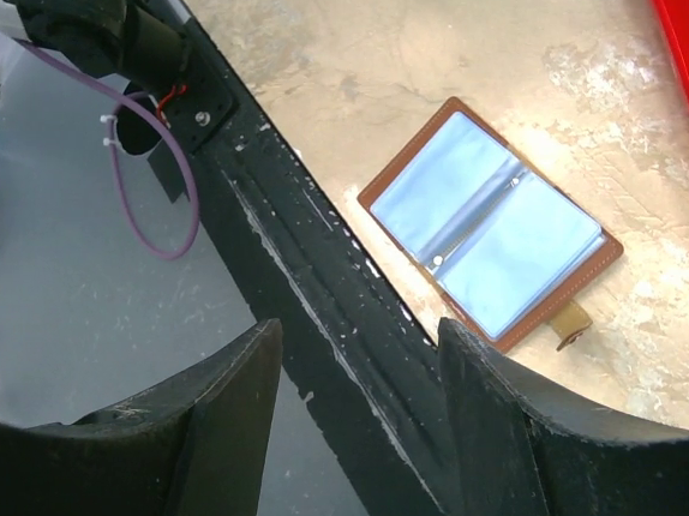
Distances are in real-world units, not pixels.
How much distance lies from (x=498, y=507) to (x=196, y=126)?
0.441 m

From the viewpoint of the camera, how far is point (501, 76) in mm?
324

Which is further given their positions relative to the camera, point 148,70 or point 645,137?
point 148,70

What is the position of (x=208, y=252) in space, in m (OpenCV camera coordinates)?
(-0.123, -0.005, 0.433)

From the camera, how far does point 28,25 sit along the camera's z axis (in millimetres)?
361

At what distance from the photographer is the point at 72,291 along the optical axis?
1.734ft

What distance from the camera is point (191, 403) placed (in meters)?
0.081

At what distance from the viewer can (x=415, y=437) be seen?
0.320 metres

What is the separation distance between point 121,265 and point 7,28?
8.71 inches

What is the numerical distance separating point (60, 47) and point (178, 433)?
0.412 metres

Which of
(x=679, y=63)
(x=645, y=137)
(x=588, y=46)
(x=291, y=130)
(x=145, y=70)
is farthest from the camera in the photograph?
(x=145, y=70)

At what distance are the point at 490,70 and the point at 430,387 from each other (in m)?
0.224

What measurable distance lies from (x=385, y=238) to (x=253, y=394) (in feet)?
0.825

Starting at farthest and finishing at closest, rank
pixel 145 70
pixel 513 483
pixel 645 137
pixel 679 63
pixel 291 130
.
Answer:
pixel 145 70 > pixel 291 130 > pixel 645 137 > pixel 679 63 > pixel 513 483

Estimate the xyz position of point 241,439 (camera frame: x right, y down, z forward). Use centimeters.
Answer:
(-2.2, 3.9, 10.1)

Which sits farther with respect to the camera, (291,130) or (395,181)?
(291,130)

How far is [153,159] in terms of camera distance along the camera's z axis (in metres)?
0.485

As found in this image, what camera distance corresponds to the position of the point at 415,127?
35.2 cm

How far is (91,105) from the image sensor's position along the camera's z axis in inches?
21.64

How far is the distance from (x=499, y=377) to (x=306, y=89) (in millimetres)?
361

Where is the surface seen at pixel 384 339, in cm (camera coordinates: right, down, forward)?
(2.9, 5.9, 34.2)

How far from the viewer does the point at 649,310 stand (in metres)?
0.265

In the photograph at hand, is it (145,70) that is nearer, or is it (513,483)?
(513,483)
